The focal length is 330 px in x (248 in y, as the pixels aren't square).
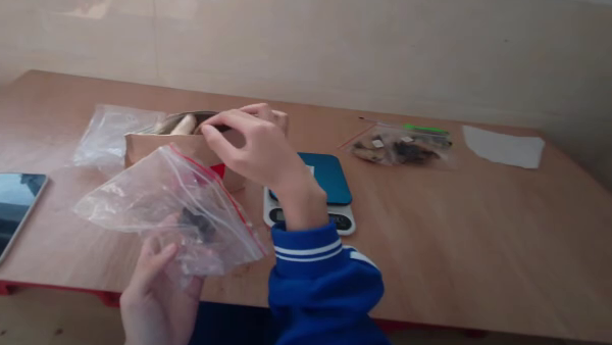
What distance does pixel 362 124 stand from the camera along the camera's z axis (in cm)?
74.1

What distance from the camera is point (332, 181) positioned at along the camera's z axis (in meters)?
0.57

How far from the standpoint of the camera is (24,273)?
0.37 metres

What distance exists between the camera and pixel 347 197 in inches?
21.94

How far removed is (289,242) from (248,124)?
14.0 cm

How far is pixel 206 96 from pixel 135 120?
245 millimetres

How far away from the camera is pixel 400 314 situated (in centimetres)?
48.1

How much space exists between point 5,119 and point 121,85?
0.794 ft

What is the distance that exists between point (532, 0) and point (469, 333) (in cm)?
105.7

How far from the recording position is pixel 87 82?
2.030 ft

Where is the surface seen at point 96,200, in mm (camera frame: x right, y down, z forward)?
(-174, 34, 259)

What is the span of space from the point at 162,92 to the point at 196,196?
518 millimetres

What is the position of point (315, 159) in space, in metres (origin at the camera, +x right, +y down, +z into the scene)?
(0.014, -0.032, 0.584)

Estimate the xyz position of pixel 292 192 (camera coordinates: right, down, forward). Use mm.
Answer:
(-13, 21, 301)

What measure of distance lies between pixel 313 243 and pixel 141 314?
0.15m

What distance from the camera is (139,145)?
0.992 feet

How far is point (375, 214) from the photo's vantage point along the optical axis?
22.91 inches

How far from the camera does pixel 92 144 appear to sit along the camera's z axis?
447 mm
